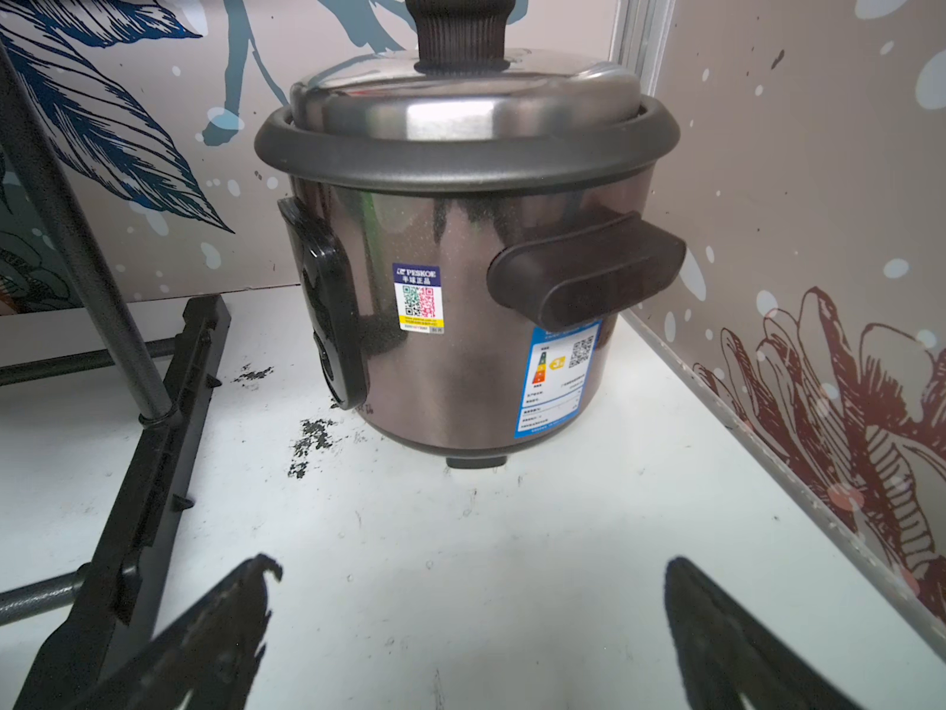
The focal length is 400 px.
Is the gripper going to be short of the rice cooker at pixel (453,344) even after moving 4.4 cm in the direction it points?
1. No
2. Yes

2

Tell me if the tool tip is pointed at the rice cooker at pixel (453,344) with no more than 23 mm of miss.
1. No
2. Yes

2

